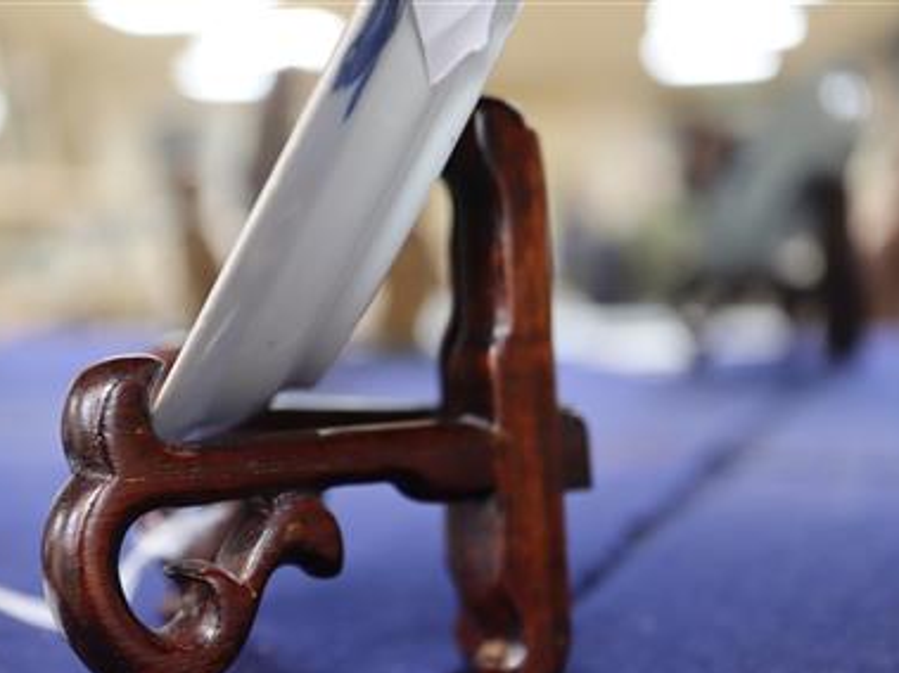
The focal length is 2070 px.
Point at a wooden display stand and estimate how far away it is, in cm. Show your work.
Pixel: (323, 451)
Endpoints: (81, 655), (551, 342)
Apparent size = √((551 − 81)² + (655 − 342)²) = 565 px
Physical size ≈ 10.5 cm
Depth = focal length × physical size ÷ apparent size = 2070 × 10.5 ÷ 565 = 38.5 cm
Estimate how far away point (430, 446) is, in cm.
38.6
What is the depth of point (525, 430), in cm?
39.6
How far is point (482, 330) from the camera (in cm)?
40.2
